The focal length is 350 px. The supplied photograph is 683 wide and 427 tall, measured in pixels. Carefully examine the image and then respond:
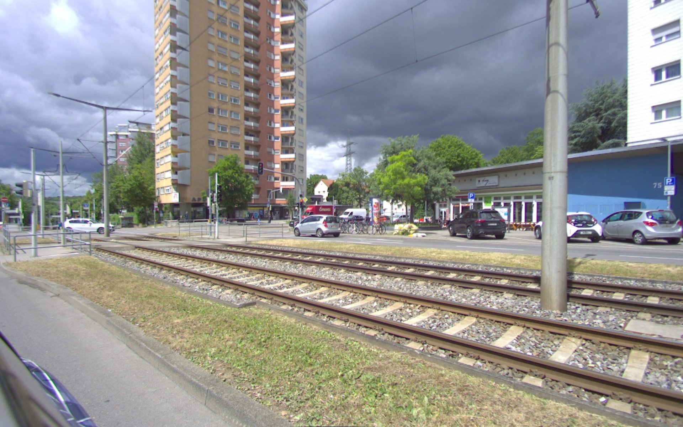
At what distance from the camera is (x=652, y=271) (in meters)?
8.02

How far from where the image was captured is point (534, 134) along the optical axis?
70.8 m

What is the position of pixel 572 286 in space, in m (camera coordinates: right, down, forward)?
(5.06, 1.55, 7.60)

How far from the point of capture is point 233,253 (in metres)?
15.0

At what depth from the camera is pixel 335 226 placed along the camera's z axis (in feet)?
81.0

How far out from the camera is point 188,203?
60822mm

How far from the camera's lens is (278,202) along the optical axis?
74.6 metres

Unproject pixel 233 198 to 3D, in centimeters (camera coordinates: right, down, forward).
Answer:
(-1630, -211, 5632)

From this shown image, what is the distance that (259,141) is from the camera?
233 ft

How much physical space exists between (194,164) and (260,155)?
45.2 ft

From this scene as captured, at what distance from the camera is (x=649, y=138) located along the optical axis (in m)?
26.0

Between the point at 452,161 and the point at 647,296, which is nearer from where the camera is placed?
the point at 647,296

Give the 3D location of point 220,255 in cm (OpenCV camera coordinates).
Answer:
(-456, 166, 1399)

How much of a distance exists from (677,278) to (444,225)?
35219 mm

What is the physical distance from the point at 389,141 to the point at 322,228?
15.7 m

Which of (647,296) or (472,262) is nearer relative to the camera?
(647,296)

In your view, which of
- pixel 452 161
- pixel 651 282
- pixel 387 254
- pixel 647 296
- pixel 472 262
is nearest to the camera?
pixel 647 296

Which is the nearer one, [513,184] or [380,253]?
[380,253]

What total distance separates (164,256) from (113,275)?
6188 millimetres

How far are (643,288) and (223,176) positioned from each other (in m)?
51.7

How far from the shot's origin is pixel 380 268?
11.0m

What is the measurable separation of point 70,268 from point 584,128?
5536cm

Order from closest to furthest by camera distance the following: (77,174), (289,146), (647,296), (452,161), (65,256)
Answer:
(647,296) → (65,256) → (77,174) → (452,161) → (289,146)
